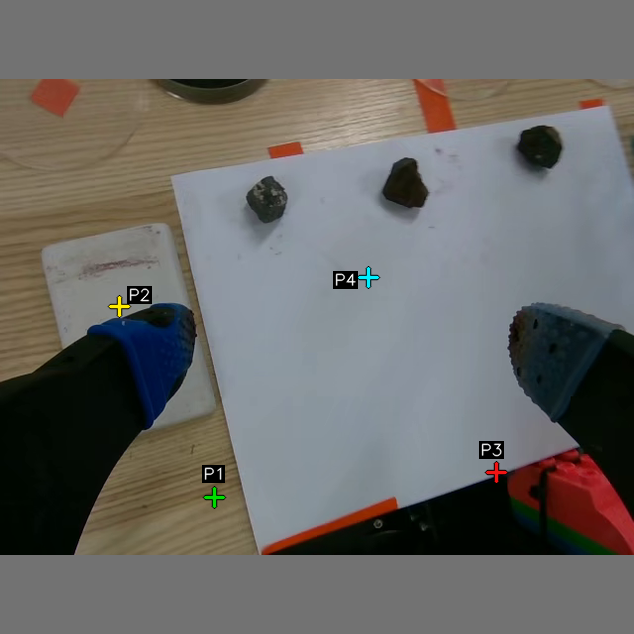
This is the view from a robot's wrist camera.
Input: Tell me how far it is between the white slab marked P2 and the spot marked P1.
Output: About 10.8 centimetres, straight-line.
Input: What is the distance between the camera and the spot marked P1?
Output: Its depth is about 19.8 centimetres.
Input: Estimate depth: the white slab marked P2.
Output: About 19.1 centimetres from the camera.
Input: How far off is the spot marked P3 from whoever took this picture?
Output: Roughly 22.2 centimetres.
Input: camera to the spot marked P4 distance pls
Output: The camera is 22.5 centimetres from the spot marked P4.
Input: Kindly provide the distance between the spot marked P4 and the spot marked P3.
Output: It comes to 13.4 centimetres.
